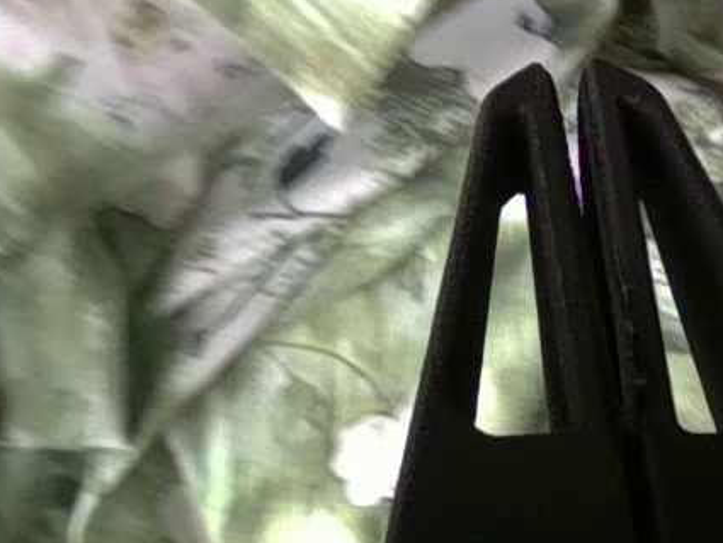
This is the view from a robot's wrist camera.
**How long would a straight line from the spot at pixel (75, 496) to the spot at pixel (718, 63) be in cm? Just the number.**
27.2

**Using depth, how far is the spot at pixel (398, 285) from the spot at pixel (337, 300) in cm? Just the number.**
2.2

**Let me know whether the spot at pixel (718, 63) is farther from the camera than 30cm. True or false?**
True.

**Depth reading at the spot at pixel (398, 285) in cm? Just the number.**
38.4

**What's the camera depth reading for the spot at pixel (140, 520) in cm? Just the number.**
37.3

